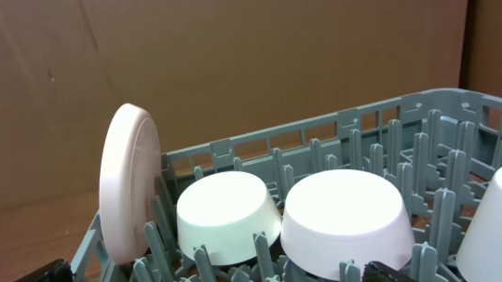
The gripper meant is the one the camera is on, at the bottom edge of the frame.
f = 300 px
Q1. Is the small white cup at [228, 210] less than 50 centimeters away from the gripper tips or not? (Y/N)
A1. Y

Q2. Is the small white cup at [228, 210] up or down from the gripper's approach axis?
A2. down

